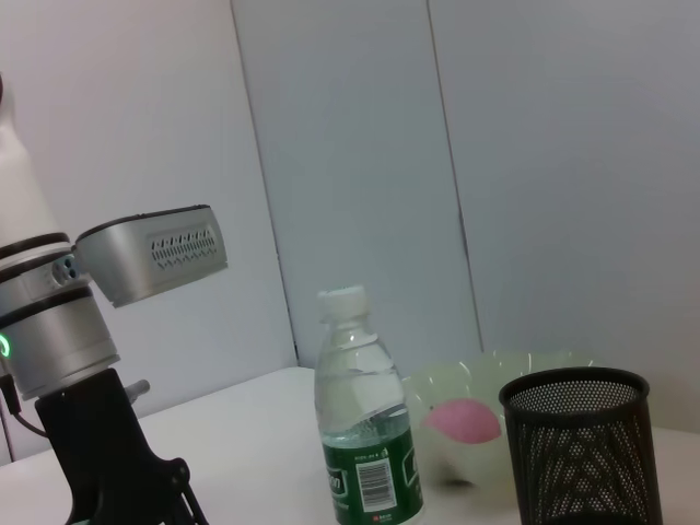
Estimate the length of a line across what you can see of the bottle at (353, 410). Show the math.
True size ≈ 5.6 cm
Edges: (317, 417), (405, 401)
Size in pixels = √((405 - 317)² + (417 - 401)²) = 89 px
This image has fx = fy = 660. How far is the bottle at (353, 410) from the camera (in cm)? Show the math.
Depth = focal length · true size / size in pixels = 660 · 5.6 / 89 = 41.5 cm
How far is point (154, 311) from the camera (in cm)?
90.1
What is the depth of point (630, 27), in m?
0.509
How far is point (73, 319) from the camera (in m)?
0.381
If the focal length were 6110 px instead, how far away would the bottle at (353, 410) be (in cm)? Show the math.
Depth = focal length · true size / size in pixels = 6110 · 5.6 / 89 = 384.4 cm
